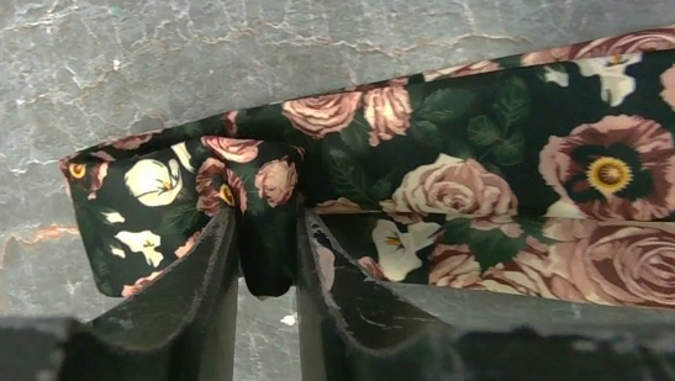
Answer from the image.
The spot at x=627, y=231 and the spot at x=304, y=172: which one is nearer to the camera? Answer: spot at x=627, y=231
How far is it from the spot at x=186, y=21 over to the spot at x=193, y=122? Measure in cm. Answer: 3.3
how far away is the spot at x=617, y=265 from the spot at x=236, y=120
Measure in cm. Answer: 10.0
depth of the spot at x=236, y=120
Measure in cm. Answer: 15.2
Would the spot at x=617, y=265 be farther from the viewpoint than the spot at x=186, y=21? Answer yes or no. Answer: No
